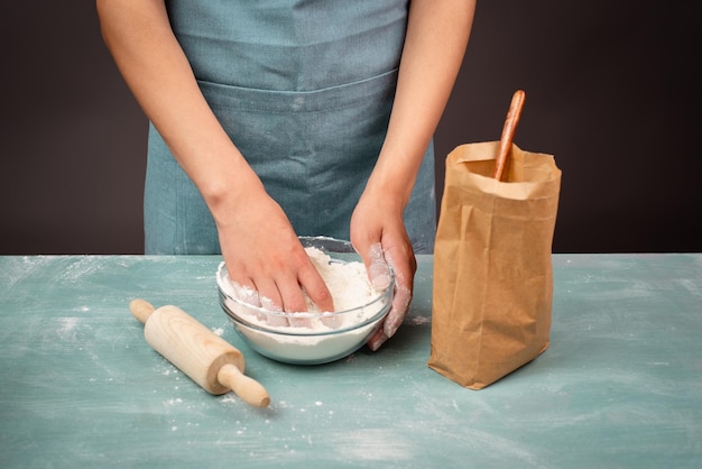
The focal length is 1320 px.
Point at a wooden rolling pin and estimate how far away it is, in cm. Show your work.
Pixel: (197, 351)
Edge pixels: (130, 302), (267, 404)
Apparent size = √((267 − 130)² + (404 − 302)²) = 171 px
True size ≈ 18.7 cm
Depth = focal length × true size ÷ apparent size = 1320 × 18.7 ÷ 171 = 144.4 cm
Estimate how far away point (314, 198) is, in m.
1.91
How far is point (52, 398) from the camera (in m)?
1.44
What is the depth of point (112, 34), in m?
1.71
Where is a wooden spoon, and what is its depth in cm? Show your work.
Pixel: (508, 132)
Edge pixels: (497, 178), (520, 90)
Apparent size = √((520 − 497)² + (178 − 90)²) = 91 px
True size ≈ 10.1 cm
Depth = focal length × true size ÷ apparent size = 1320 × 10.1 ÷ 91 = 146.5 cm
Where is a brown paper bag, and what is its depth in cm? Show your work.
Pixel: (493, 265)
Edge pixels: (480, 388), (498, 141)
Apparent size = √((498 − 480)² + (388 − 141)²) = 248 px
True size ≈ 26.8 cm
Depth = focal length × true size ÷ apparent size = 1320 × 26.8 ÷ 248 = 142.6 cm
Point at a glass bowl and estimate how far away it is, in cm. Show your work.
Pixel: (308, 324)
Edge pixels: (234, 324), (389, 306)
Apparent size = √((389 − 234)² + (324 − 306)²) = 156 px
True size ≈ 17.4 cm
Depth = focal length × true size ÷ apparent size = 1320 × 17.4 ÷ 156 = 147.2 cm
